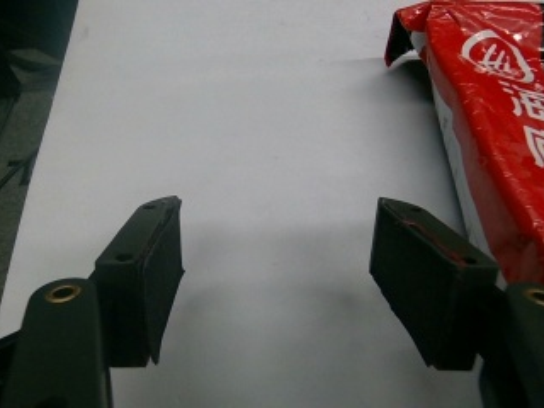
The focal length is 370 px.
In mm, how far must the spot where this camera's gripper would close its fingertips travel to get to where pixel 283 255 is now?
16

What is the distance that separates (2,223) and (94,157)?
37.52 inches

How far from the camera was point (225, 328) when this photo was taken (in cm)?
11.1

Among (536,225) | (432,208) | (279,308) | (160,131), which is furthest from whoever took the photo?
(160,131)

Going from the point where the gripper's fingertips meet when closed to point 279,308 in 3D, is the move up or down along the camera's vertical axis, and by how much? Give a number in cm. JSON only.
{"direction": "down", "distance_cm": 2.5}

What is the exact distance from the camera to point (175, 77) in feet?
0.590

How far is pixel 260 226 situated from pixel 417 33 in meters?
0.097

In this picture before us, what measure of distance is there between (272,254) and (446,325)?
0.212ft

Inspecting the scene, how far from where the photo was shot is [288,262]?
12.4 centimetres

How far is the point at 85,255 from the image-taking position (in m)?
0.124

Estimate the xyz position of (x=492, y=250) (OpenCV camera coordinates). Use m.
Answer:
(0.060, 0.013, 0.105)

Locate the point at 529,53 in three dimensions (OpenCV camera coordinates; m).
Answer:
(0.094, -0.055, 0.142)

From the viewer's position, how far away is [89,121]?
161 mm

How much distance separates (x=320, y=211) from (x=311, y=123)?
0.046 m

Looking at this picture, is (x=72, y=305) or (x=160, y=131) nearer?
(x=72, y=305)

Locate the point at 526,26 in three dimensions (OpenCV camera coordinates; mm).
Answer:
(95, -67, 146)

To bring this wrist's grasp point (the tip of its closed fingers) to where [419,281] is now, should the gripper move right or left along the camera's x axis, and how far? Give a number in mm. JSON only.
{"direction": "right", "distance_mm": 30}

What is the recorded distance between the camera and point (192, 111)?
16.6 centimetres

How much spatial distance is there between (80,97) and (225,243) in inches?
4.29

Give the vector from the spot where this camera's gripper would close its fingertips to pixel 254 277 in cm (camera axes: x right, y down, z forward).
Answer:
(-0.6, 1.7, 0.7)

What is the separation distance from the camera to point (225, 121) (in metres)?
0.162

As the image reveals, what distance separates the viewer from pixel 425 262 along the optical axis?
7.5cm

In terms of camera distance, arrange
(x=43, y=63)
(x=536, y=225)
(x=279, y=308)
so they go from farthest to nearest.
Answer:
(x=43, y=63)
(x=279, y=308)
(x=536, y=225)

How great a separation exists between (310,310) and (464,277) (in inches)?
2.22

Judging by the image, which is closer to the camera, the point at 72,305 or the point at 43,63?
the point at 72,305

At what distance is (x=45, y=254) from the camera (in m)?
0.124
